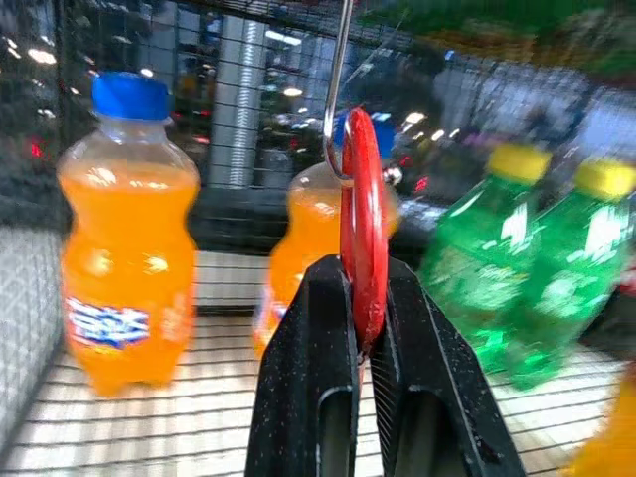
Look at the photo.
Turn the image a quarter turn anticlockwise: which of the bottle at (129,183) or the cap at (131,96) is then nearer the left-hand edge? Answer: the cap
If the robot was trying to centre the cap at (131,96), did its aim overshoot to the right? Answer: yes
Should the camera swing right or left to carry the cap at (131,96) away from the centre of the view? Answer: right
